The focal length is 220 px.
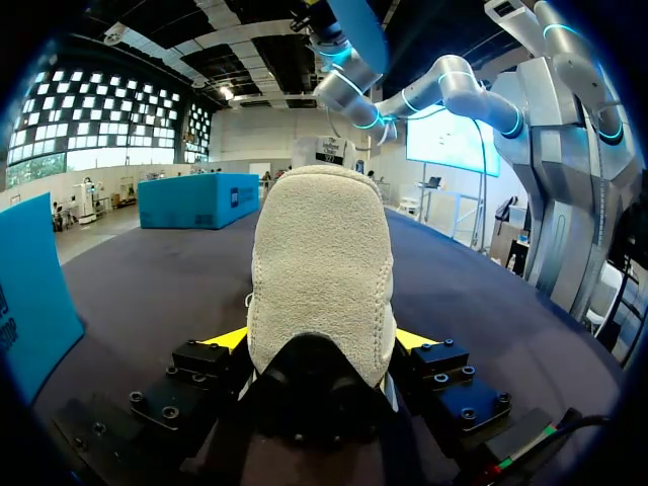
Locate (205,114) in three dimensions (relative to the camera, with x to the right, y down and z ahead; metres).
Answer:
(-4.182, -4.771, 5.727)

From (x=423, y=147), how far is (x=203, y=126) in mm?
7465

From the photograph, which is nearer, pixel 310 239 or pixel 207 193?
pixel 310 239

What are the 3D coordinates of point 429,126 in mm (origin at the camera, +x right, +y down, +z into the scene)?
(1055, -1195, 1653)

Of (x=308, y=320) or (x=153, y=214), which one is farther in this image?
(x=153, y=214)

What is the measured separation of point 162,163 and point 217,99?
9.491 feet

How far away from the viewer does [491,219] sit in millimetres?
2634

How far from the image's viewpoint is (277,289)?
8.3cm

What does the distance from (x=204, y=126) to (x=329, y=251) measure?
8.427m

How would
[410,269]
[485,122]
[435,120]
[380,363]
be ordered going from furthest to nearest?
[435,120] > [485,122] > [410,269] > [380,363]

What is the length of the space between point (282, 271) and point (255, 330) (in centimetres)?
2.7

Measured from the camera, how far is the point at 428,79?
42.2 centimetres

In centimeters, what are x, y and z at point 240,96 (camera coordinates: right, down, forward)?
(-278.6, -518.5, 559.2)

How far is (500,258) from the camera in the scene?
2119 mm

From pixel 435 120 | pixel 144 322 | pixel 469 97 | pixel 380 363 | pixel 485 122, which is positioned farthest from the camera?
pixel 435 120

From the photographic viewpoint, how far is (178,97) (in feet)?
14.580

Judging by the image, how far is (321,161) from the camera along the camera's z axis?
20.9 cm

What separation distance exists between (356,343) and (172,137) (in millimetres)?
7750

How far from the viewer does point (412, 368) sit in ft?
0.244

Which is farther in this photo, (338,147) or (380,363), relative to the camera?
(338,147)

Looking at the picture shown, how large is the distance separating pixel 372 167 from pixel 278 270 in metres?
6.355

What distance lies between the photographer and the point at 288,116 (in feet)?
20.829

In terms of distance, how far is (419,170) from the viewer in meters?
4.102
